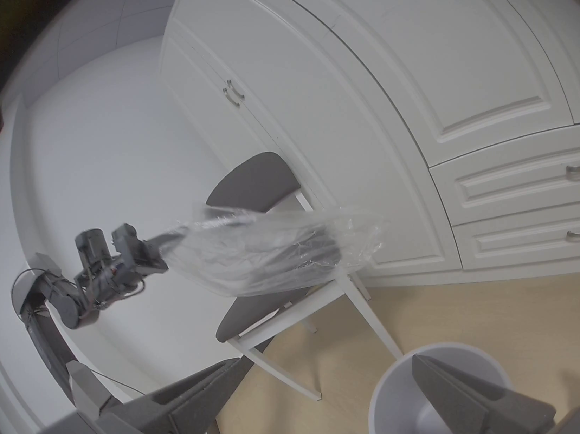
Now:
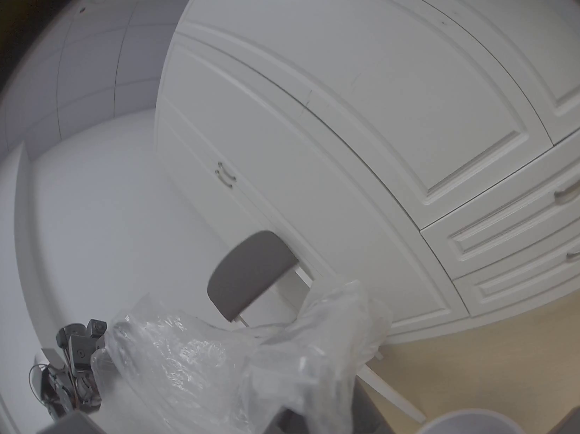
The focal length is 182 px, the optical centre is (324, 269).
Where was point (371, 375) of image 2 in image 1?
[360, 298]
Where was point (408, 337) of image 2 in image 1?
[398, 281]
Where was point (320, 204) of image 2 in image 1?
[331, 126]
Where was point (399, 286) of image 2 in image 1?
[398, 224]
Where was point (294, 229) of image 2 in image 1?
[300, 152]
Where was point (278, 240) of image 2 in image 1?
[282, 162]
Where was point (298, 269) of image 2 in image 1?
[299, 194]
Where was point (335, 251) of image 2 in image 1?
[339, 179]
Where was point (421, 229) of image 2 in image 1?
[431, 166]
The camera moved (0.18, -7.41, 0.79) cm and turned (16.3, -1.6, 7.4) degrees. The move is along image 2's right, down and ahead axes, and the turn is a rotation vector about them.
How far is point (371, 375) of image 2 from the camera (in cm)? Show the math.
In image 1: (360, 298)
Lens distortion: too large to triangulate
Depth by eye ≈ 36.3 cm
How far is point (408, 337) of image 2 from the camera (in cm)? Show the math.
In image 1: (398, 281)
Lens distortion: too large to triangulate
Depth by eye ≈ 72.1 cm
